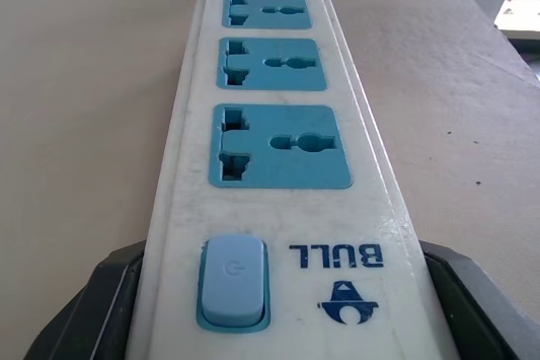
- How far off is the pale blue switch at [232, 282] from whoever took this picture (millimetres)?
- I'd say 72 millimetres.
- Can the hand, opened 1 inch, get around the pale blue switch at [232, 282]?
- Yes
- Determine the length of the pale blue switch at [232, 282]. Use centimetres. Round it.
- My estimate is 2 centimetres.
